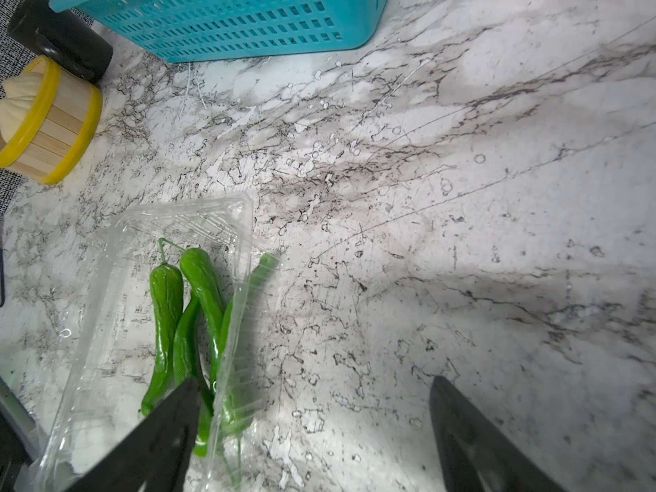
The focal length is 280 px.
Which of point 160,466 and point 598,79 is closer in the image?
point 160,466

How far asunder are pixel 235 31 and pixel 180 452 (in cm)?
27.9

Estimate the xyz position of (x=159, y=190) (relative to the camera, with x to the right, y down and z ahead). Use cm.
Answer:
(-18.0, -5.5, 28.2)

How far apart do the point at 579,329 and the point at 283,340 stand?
0.491 ft

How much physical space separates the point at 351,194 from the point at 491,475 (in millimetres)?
147

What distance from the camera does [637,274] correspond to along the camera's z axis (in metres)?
0.123

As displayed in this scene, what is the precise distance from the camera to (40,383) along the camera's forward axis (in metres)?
0.276

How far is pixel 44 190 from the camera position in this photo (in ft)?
1.362

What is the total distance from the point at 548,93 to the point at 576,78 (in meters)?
0.013

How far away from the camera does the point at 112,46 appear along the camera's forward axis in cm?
45.3

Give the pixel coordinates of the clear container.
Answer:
(186, 222)

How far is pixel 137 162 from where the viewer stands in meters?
0.315

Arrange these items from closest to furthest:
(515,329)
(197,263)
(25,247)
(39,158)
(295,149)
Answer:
(515,329)
(197,263)
(295,149)
(39,158)
(25,247)

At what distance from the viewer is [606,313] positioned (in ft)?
0.407

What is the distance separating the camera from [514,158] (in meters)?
0.154

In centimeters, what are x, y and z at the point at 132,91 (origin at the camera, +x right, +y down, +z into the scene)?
(-27.9, -20.5, 37.2)

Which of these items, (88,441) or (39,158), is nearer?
(88,441)

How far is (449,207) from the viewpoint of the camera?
6.32 inches
